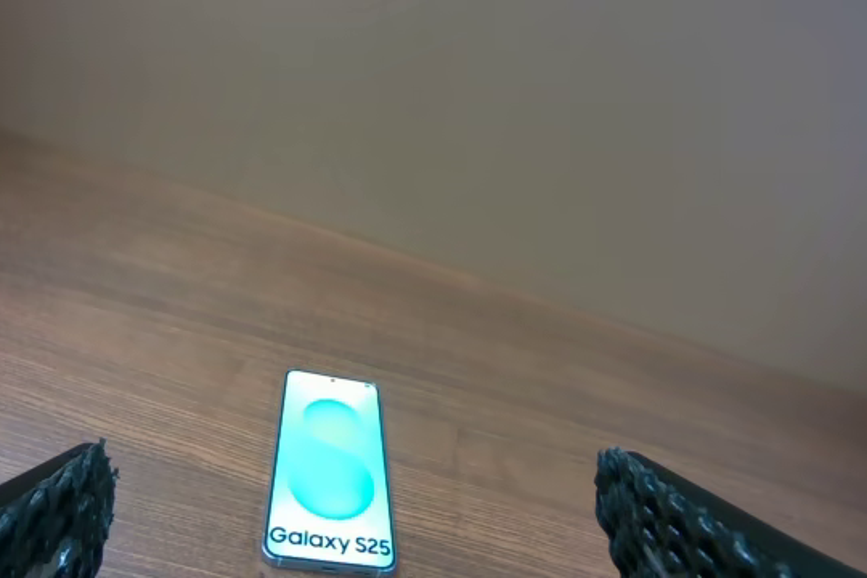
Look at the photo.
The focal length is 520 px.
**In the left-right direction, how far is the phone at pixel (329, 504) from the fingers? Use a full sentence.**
Laterally, the phone at pixel (329, 504) lies away from the gripper tips by 0.019 m to the left.

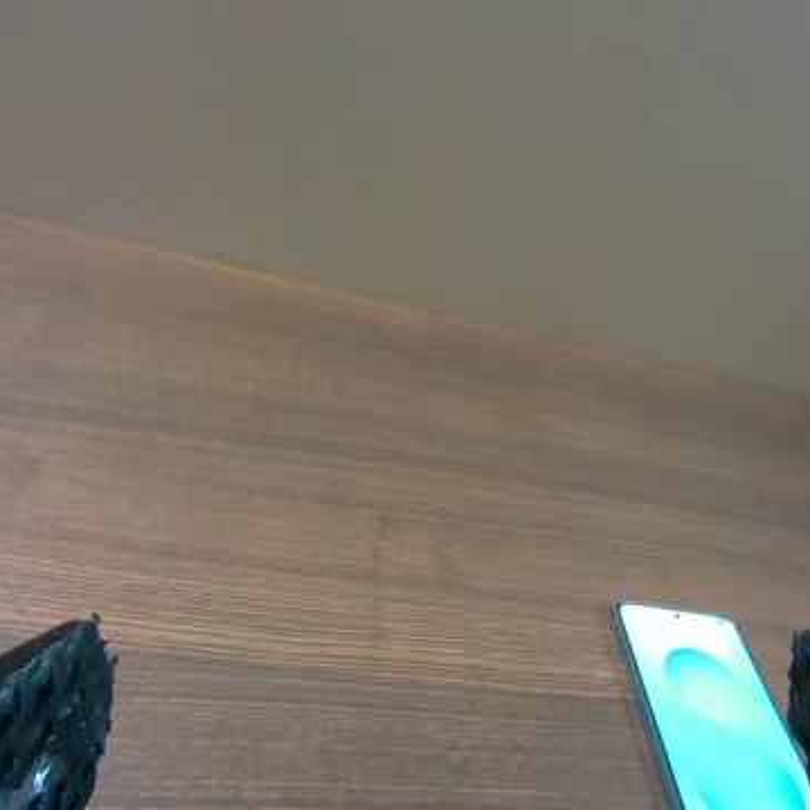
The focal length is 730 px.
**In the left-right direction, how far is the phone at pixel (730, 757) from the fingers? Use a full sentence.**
Laterally, the phone at pixel (730, 757) lies away from the gripper tips by 0.113 m to the right.

